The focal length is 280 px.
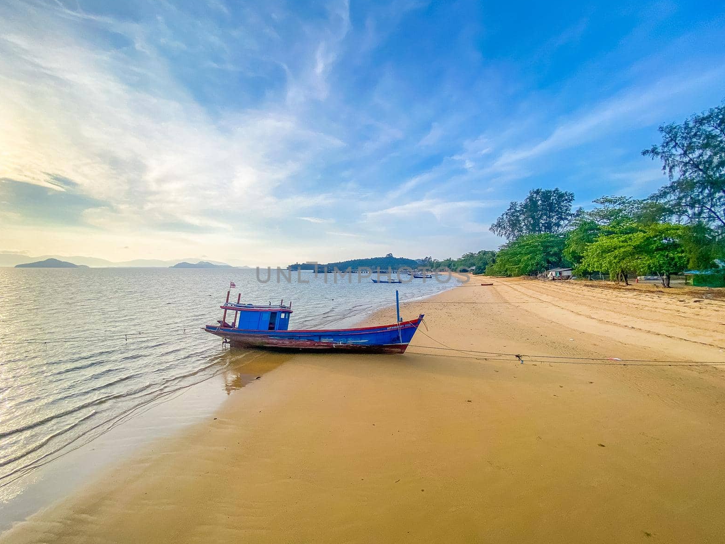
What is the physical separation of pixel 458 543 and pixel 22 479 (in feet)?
26.0

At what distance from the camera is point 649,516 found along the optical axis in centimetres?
375

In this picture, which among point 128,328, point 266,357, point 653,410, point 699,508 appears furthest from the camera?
point 128,328

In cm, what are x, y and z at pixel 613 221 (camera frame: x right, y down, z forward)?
(3503, -690, 3987)

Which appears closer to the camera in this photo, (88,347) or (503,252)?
(88,347)

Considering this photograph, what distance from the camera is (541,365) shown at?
32.2 feet

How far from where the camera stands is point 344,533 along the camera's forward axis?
3.71 m

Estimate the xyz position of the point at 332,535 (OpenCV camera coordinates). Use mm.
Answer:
(-397, 3449, 3686)

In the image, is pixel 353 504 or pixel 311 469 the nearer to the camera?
pixel 353 504

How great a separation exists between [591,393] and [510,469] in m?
4.51

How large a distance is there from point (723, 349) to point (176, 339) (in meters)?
23.8

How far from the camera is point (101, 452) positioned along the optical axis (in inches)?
242

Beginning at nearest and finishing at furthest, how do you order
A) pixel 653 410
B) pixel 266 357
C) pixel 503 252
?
pixel 653 410 → pixel 266 357 → pixel 503 252

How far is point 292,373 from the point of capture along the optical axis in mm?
10687

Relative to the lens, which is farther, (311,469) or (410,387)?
(410,387)

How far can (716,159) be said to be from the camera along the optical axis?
20.8 metres

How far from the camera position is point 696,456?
492 centimetres

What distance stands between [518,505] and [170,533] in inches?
192

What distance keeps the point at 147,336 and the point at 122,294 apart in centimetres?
3271

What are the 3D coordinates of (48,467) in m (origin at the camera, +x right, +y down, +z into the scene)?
(-6.39, 3.98, 5.71)

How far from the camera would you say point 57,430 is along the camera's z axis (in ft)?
23.1

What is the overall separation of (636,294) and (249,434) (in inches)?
1130

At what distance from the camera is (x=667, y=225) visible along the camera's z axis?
2401 centimetres
